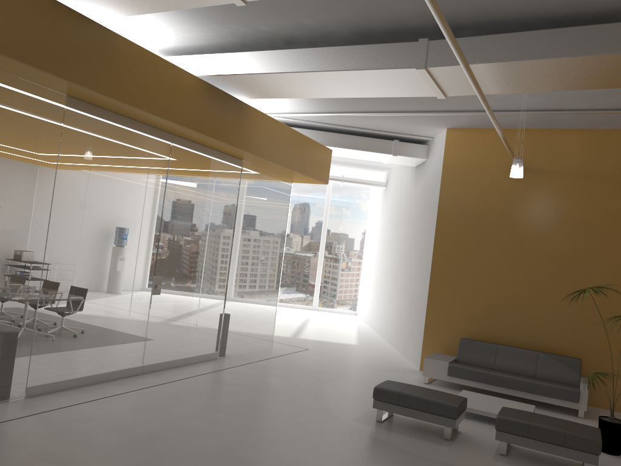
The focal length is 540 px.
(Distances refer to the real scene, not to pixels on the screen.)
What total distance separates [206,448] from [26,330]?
7.76 feet

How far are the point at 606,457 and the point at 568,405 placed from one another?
1.77 metres

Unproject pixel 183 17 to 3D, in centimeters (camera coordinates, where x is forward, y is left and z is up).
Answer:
(640, 151, 257)

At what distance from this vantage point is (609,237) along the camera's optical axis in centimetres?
868

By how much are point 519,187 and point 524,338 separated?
2591 millimetres

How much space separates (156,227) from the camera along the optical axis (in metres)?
7.27

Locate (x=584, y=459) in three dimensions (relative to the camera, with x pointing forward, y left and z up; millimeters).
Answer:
(5380, -2745, -2260)

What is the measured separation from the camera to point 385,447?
219 inches

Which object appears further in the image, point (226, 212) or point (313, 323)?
point (313, 323)

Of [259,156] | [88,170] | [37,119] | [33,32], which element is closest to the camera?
[33,32]

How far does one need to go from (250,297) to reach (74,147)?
4.36m

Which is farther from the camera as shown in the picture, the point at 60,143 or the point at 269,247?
the point at 269,247

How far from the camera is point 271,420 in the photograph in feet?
19.7

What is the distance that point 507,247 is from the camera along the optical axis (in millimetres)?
9363

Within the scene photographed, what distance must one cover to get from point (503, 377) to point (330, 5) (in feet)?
19.4

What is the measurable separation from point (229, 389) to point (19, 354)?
256 cm

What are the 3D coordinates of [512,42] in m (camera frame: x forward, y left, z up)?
(5.36, -2.02, 1.90)

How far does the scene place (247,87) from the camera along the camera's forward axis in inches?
290

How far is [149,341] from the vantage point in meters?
7.34

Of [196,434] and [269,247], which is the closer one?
[196,434]

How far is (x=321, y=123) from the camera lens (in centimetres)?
1075

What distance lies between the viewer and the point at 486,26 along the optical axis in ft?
18.7

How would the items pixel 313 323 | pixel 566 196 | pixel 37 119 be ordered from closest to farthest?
pixel 37 119
pixel 566 196
pixel 313 323
